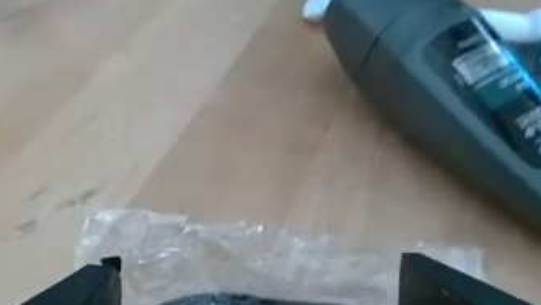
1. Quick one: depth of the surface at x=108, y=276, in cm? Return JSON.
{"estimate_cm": 9}
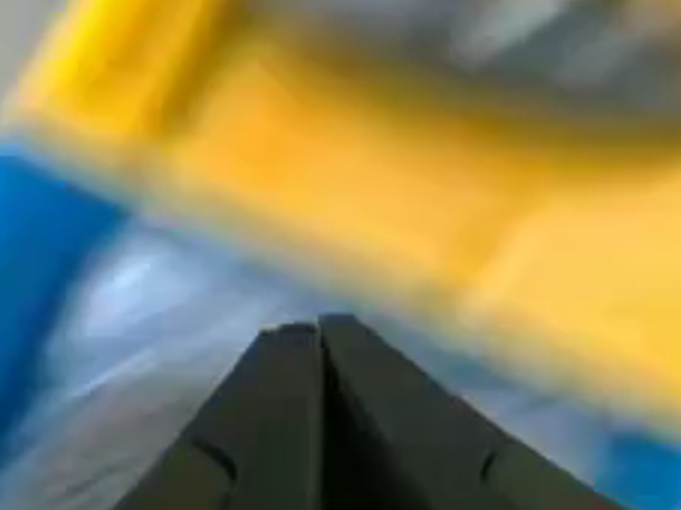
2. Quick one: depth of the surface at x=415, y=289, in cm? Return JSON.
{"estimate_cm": 19}
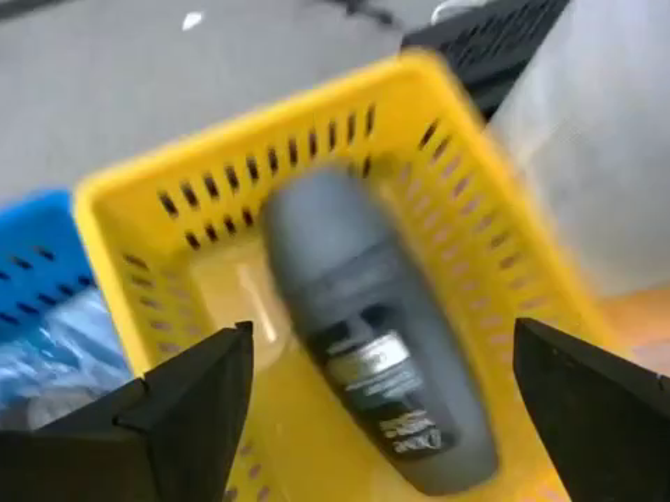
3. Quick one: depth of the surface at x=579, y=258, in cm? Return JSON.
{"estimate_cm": 12}
